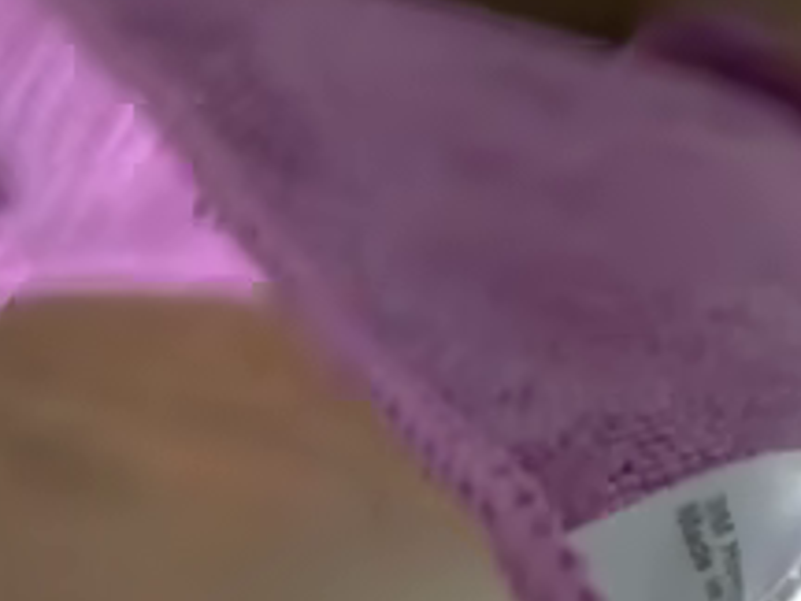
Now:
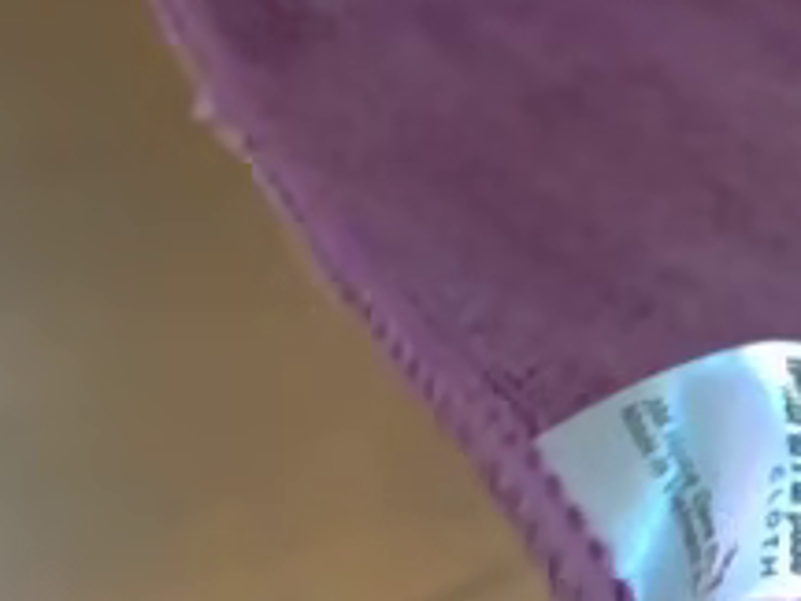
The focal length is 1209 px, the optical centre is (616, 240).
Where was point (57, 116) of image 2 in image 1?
out of view
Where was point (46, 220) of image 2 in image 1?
out of view
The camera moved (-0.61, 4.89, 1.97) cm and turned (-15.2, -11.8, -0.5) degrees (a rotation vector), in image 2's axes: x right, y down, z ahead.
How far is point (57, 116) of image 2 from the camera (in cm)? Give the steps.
Match in image 1: out of view, so can't triangulate
Depth ≈ 23.2 cm
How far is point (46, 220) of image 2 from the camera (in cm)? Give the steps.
Match in image 1: out of view, so can't triangulate
Depth ≈ 23.9 cm
